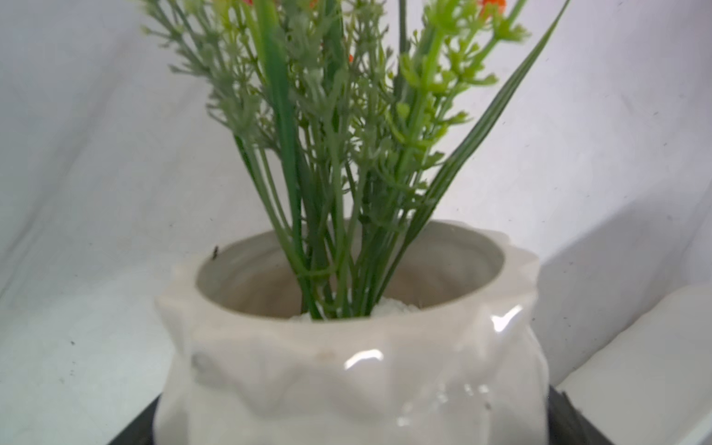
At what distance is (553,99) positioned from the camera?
0.607 ft

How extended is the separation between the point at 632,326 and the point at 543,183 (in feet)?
0.378

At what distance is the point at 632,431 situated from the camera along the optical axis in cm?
14.9

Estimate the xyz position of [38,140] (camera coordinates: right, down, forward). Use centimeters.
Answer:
(-12.7, -3.1, 12.3)

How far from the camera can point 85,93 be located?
12.5cm

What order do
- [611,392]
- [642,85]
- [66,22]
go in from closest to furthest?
[66,22] < [611,392] < [642,85]

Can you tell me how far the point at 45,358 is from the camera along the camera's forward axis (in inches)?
5.20

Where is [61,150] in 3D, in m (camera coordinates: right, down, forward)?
(-0.120, -0.028, 0.125)

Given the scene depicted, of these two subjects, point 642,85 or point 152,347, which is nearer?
point 152,347

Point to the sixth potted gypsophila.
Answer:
(351, 396)

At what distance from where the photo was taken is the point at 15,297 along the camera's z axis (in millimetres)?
127

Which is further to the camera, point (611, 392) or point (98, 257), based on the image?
point (611, 392)

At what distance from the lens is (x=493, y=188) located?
0.180m

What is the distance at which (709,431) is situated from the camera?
13.9 centimetres

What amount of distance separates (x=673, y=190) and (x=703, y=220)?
41mm

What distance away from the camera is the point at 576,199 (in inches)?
7.78

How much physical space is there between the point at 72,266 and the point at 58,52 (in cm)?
8.1

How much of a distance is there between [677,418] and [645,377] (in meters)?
0.029
